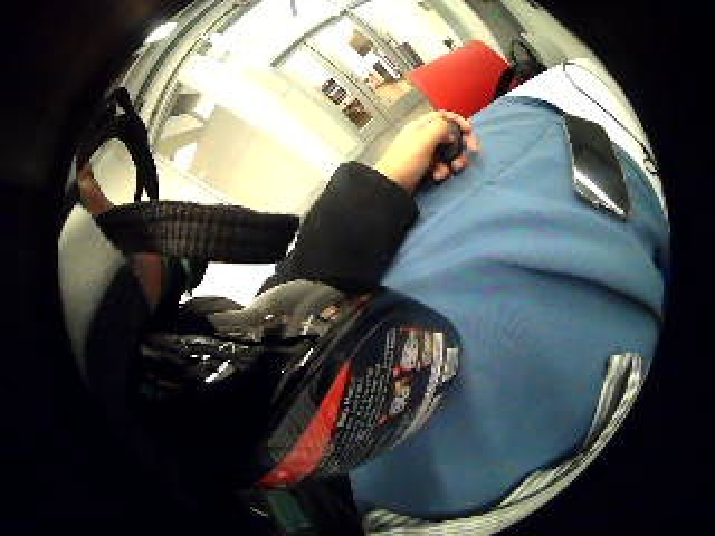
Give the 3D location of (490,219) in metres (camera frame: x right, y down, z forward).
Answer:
(0.108, -0.032, 0.124)

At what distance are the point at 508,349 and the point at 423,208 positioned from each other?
16.5 centimetres

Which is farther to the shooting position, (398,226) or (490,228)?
(398,226)

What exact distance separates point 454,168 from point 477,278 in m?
0.146

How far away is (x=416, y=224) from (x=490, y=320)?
0.413 ft

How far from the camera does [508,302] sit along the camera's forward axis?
0.089 m

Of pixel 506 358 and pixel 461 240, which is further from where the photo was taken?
pixel 461 240

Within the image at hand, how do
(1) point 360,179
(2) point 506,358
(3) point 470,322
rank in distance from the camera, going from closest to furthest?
(2) point 506,358
(3) point 470,322
(1) point 360,179

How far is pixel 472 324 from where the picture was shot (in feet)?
0.329

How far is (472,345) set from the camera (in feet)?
0.302

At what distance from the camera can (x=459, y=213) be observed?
15.2 cm

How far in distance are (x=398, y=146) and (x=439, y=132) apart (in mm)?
48

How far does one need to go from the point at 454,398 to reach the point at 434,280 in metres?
0.091

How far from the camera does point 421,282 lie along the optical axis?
14.6 cm

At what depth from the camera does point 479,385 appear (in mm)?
75

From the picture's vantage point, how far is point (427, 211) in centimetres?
18.6

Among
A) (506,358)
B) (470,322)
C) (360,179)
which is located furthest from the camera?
(360,179)

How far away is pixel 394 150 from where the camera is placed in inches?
6.74

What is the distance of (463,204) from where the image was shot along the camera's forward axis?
0.506 ft

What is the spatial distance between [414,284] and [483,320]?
0.067 meters

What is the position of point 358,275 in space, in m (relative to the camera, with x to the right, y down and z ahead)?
(-0.005, 0.018, 0.166)

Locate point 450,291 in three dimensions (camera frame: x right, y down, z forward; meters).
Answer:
(0.067, 0.027, 0.124)

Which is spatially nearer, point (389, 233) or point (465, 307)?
point (465, 307)
